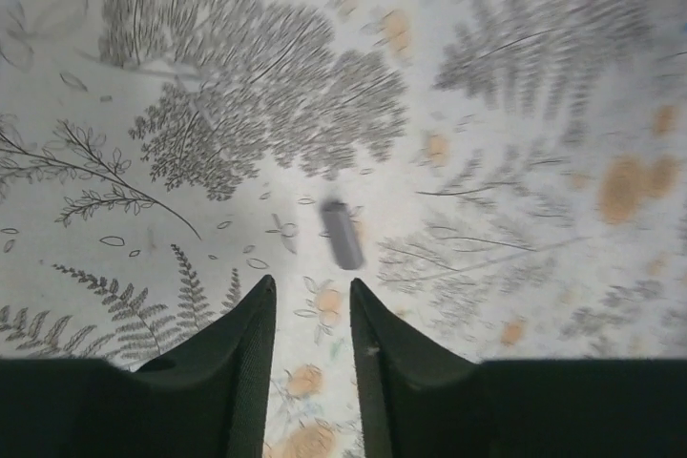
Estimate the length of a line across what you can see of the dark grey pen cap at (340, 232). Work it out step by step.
Physical span ≈ 3.6 cm
Endpoints: (330, 200), (353, 269)
Span in pixels = √((353 - 330)² + (269 - 200)²) = 73 px
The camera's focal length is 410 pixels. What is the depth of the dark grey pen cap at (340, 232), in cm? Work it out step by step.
Distance from the camera = focal length · physical span / span in pixels = 410 · 3.6 / 73 = 20.2 cm
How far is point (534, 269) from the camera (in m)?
0.252
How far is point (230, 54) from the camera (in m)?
0.162
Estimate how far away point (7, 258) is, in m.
0.149
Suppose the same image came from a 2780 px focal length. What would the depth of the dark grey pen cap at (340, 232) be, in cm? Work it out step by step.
Distance from the camera = focal length · physical span / span in pixels = 2780 · 3.6 / 73 = 137.1 cm
